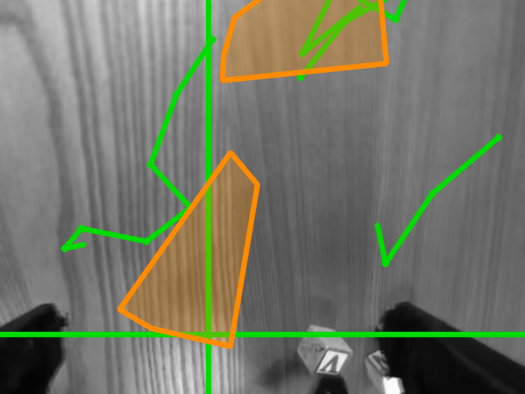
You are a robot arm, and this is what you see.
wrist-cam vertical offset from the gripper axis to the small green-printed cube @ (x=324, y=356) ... down by 175 millimeters
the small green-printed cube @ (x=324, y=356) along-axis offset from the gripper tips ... 135 millimeters
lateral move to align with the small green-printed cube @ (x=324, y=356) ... right by 81 millimeters
